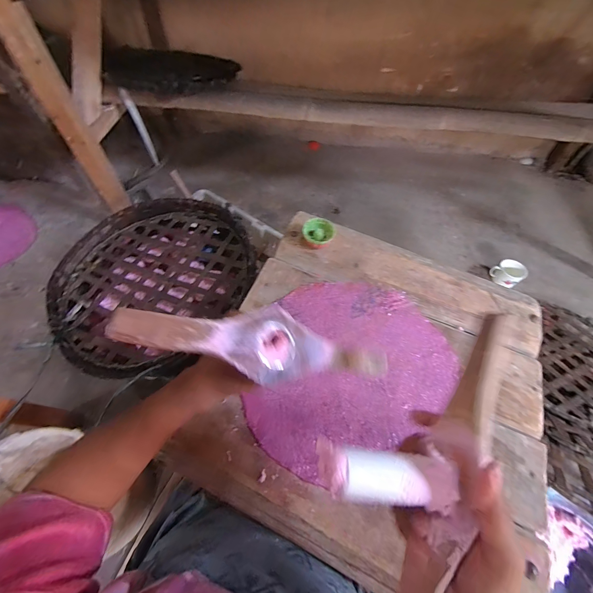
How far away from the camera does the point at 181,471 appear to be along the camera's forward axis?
1.307 feet

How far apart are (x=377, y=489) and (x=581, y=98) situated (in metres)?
1.641

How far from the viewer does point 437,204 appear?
1.176 meters

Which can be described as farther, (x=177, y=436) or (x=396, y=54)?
(x=396, y=54)

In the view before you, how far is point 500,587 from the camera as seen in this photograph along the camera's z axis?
193mm

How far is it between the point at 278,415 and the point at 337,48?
1.319 metres

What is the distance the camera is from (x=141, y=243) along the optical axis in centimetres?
74.3

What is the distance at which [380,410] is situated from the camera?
1.454 feet

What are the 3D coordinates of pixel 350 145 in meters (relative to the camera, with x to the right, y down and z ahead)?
(0.251, -0.705, 1.375)

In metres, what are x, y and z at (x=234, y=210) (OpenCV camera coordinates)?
(-0.180, -0.249, 0.849)

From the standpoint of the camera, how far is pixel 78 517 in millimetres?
273

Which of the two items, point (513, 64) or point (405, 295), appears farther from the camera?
point (513, 64)

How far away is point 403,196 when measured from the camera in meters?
1.187

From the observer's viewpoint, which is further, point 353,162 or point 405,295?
point 353,162

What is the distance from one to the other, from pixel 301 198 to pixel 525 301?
32.90 inches

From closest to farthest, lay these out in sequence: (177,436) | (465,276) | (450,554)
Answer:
1. (450,554)
2. (177,436)
3. (465,276)

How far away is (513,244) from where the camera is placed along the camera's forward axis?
1125 mm

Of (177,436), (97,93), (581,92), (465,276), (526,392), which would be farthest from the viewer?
(581,92)

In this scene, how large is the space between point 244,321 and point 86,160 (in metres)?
0.837

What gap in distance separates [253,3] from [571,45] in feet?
3.652

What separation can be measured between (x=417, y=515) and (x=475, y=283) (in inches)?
18.10

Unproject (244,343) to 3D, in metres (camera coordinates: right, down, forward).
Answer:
(-0.047, 0.042, 0.265)

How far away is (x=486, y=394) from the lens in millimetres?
232
